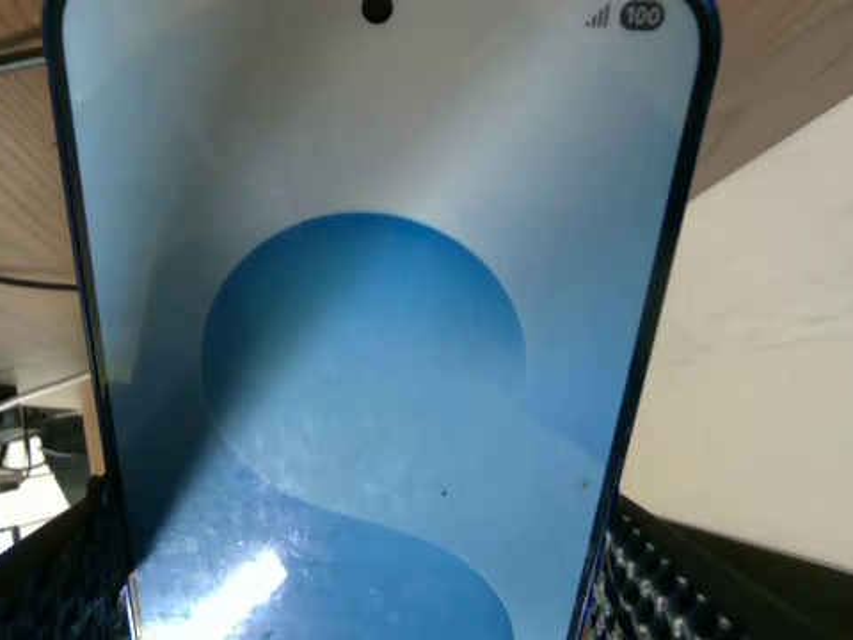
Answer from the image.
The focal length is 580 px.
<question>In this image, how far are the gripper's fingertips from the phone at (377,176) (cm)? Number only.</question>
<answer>5.7</answer>
